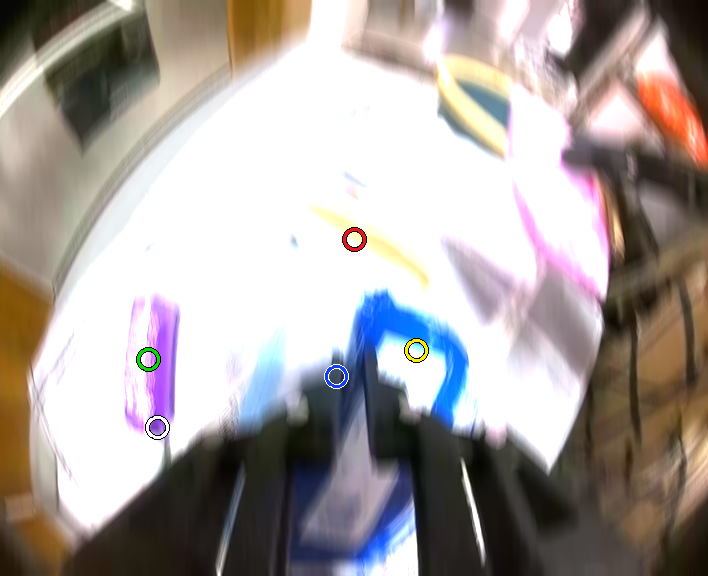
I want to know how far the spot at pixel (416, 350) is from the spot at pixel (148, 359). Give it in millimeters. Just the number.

151

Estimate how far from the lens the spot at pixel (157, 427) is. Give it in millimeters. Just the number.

119

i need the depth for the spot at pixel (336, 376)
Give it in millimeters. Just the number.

99

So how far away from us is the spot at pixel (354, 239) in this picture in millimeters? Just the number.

159

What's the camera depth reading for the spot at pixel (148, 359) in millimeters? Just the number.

124

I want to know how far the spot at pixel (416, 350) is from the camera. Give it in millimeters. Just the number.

128

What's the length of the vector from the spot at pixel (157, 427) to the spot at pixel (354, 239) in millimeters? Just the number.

169

